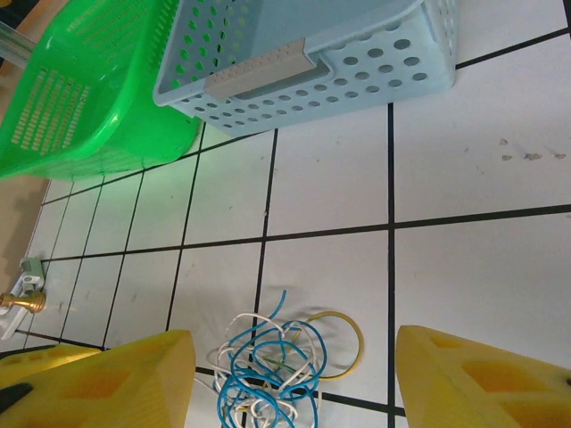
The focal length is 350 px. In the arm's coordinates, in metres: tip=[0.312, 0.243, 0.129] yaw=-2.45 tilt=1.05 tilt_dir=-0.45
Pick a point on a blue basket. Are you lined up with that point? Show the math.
Blue basket: at (251, 66)
Spot straight below the gripper: (428, 363)
Gap right in the picture ≈ -0.044 m
Gap up in the picture ≈ 0.158 m
Picture right, in the arm's axes = (cos(yaw), sin(yaw)) = (cos(-2.45), sin(-2.45)) = (-0.770, -0.638)
Picture up, in the arm's axes = (-sin(yaw), cos(yaw)) = (0.638, -0.770)
Move = gap right × picture right + gap up × picture up = -0.044 × (-0.770, -0.638) + 0.158 × (0.638, -0.770) = (0.135, -0.094) m
Goal = tip + move = (0.312, 0.243) + (0.135, -0.094) = (0.447, 0.149) m
Distance to move = √(0.135² + (-0.094)²) = 0.165 m
Lined up (within 0.02 m)? 0.165 ≥ 0.02, so no
